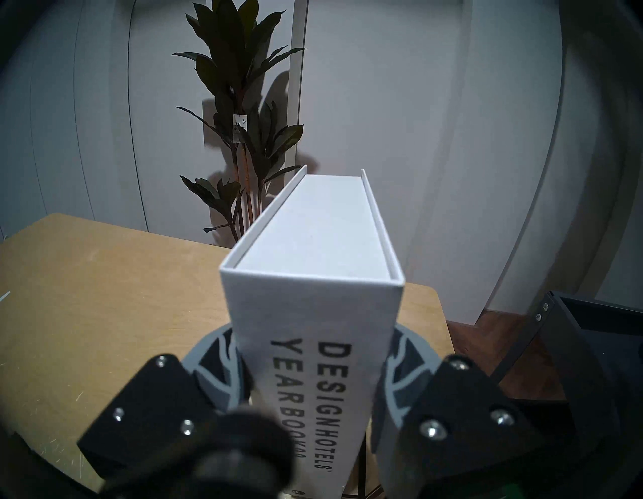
distant one of the point at 418,123, the white book seen at 312,278: The point at 418,123.
the point at 188,198–the point at 268,189 distance: 0.76m.
the point at 268,189 depth value: 1.38m.
the point at 171,75 or the point at 147,214 farther away: The point at 147,214.
deeper object, the point at 188,198 vs the point at 189,390: The point at 188,198.
the point at 454,232 range from camera: 1.23m.
